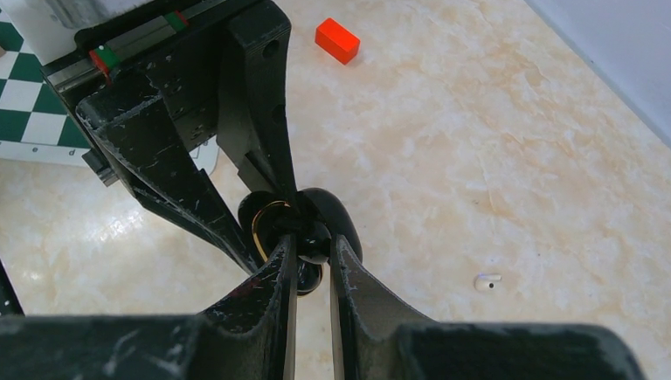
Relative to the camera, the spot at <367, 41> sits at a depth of 48 centimetres.
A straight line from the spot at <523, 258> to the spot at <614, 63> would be 32 centimetres long.
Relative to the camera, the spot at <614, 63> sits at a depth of 51 centimetres.
